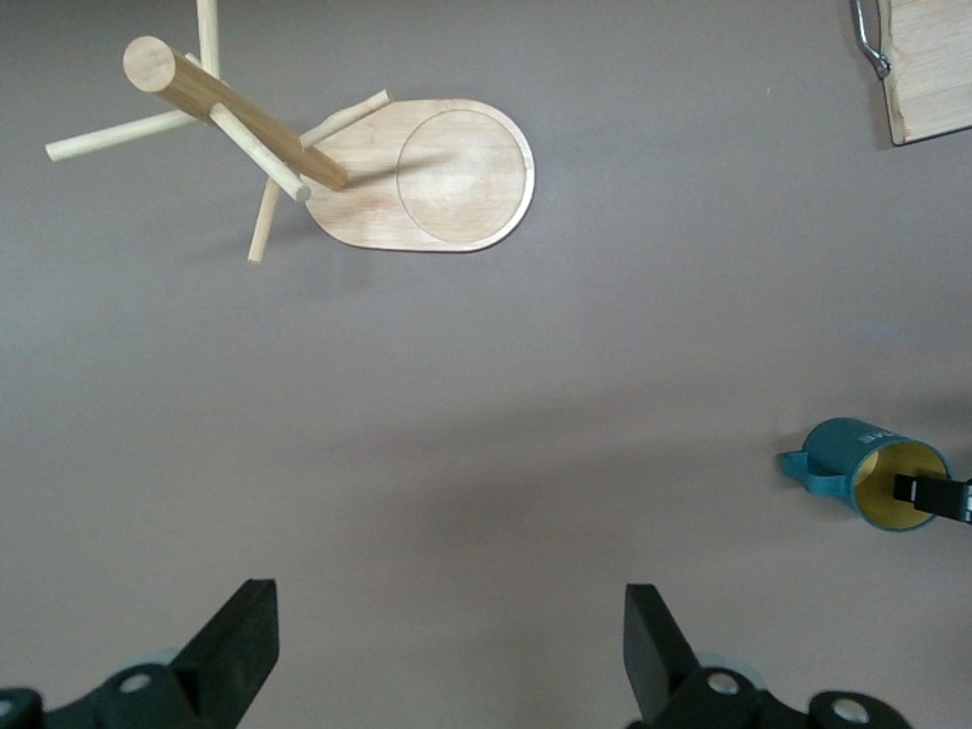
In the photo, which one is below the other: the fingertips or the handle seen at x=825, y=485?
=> the fingertips
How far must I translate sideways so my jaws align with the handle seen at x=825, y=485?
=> right by 0.295 meters
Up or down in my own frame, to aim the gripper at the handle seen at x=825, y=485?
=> down
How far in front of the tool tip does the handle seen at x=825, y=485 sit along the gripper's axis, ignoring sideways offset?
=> 0.330 meters
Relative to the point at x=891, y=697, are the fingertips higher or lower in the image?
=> higher
